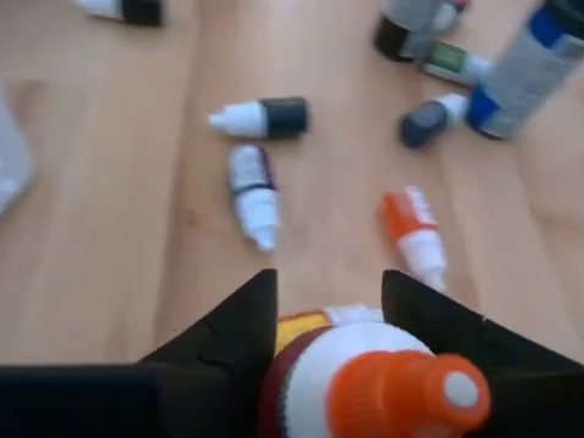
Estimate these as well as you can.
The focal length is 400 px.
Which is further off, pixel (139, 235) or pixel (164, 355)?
pixel (139, 235)

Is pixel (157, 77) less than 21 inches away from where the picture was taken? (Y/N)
Y

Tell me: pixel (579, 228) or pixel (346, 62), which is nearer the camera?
pixel (579, 228)

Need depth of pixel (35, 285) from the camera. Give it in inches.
5.9

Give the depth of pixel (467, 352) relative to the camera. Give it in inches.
2.5

